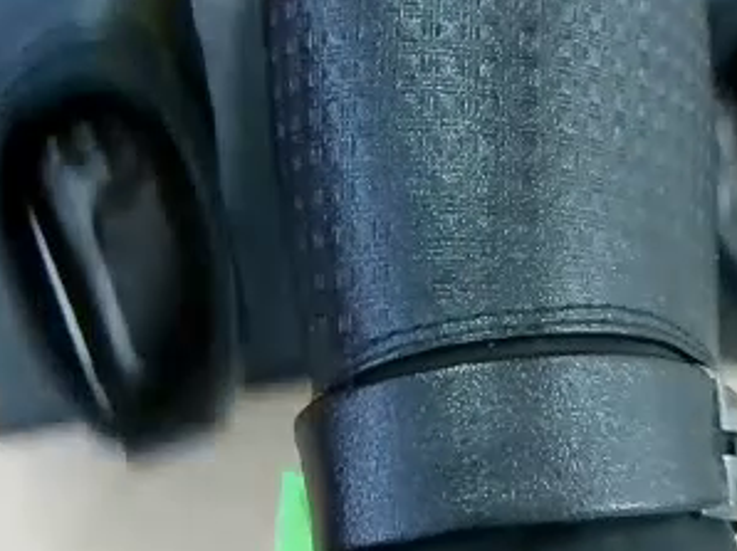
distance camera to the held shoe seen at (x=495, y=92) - 11.6 cm
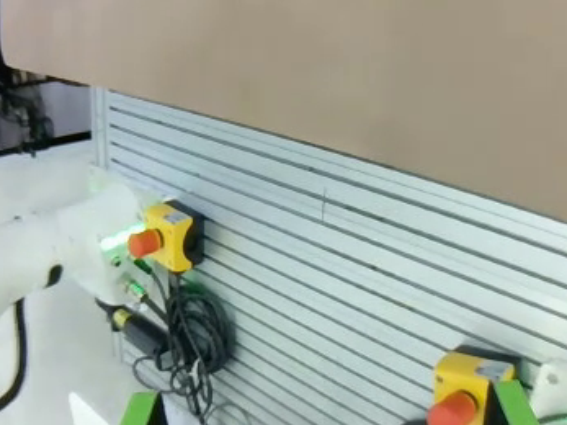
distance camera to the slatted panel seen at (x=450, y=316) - 60.1 cm
